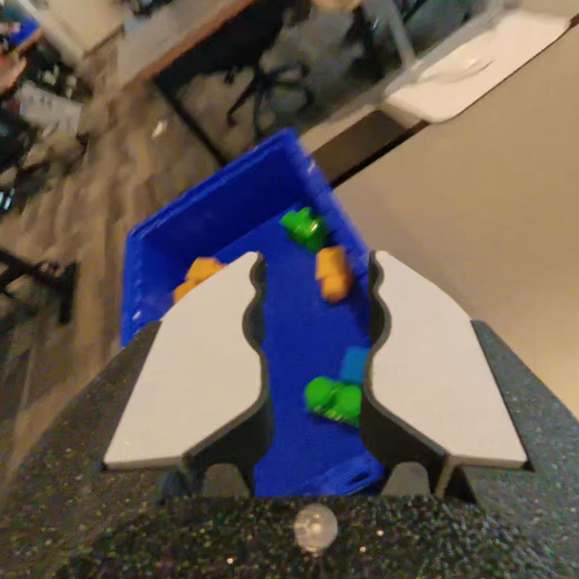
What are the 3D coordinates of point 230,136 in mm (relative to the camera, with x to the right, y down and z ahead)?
(-393, -1076, 2519)

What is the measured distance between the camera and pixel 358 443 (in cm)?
31.7

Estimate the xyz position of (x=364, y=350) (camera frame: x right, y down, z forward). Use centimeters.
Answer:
(7.2, 5.7, 32.7)

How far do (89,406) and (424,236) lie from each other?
15.34 inches

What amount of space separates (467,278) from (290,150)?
0.268 meters

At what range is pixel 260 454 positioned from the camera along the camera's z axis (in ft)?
0.253

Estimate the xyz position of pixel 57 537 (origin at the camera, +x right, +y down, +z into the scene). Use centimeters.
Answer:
(-3.3, 3.6, 5.5)

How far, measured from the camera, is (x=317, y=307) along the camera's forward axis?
41.7cm

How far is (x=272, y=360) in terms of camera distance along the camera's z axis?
41.0 cm

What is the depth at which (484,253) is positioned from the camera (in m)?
0.352

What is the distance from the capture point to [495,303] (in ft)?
1.054

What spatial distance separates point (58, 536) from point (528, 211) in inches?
16.87

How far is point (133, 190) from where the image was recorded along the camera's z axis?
2.815 m

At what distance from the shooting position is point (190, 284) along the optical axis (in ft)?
1.657

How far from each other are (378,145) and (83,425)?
54.2 cm

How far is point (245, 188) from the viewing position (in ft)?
1.646
